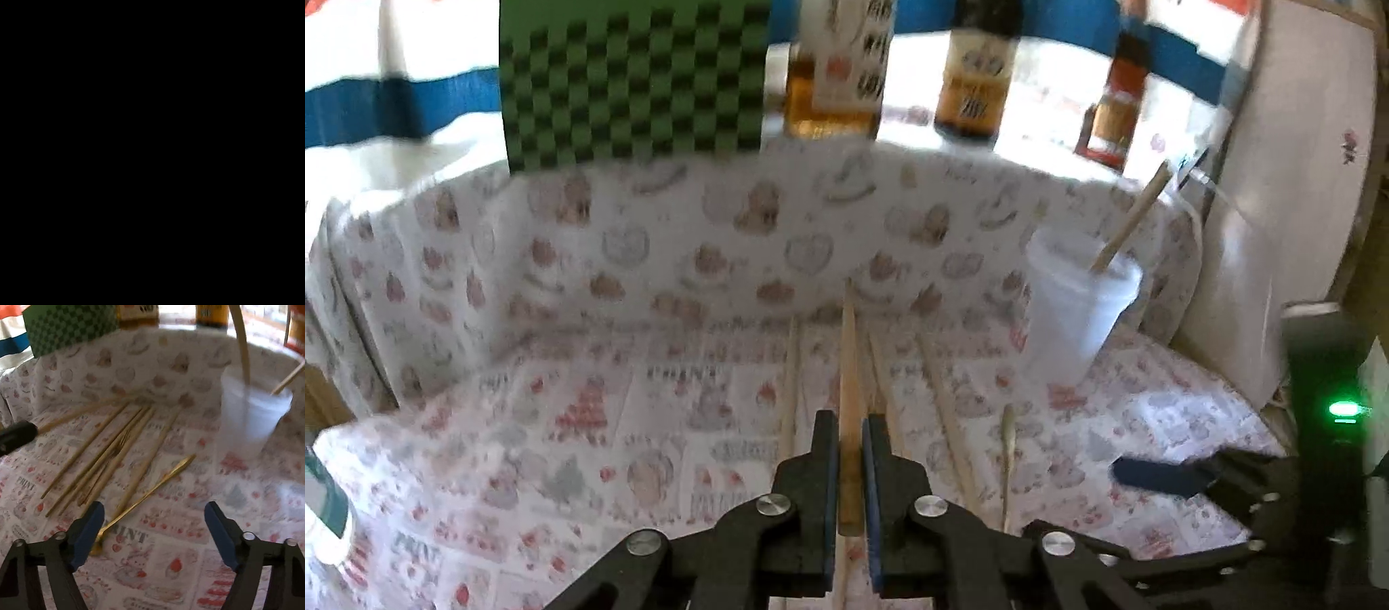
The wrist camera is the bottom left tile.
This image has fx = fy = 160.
Where along the depth axis is the spoon at (152, 490), counting from the camera, in inches? No need to be exact.
7 inches
Estimate the distance between the camera and the surface at (289, 443). Use inches. No need to be exact.
8 inches
Let me check the distance from the surface at (80, 492) to the surface at (88, 349). Use inches. No need to be exact.
10 inches
Which of the surface at (124, 458) and the surface at (80, 492) is the camera farther from?
The surface at (124, 458)
I need to know if the surface at (71, 490) is closer than 4 inches to the camera.
No
Tell me how far into the scene the surface at (167, 410) sits, measured from the camera. Use inches. No need to be exact.
11 inches
Quick sanity check: the surface at (111, 360) more than 4 inches out from the camera?
Yes
